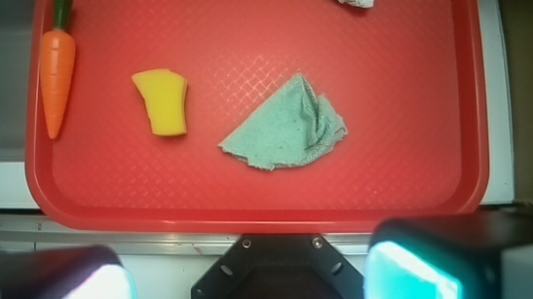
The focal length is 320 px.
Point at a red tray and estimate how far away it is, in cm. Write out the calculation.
Position in the image: (260, 217)
Edges: (30, 74), (482, 74)
Size in pixels = 482 - 30 = 452 px
Real size: about 41.6 cm
Distance from the camera = focal length * real size / size in pixels = 320 * 41.6 / 452 = 29.5 cm
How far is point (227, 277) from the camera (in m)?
0.263
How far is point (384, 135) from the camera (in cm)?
29.4
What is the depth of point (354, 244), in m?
0.289
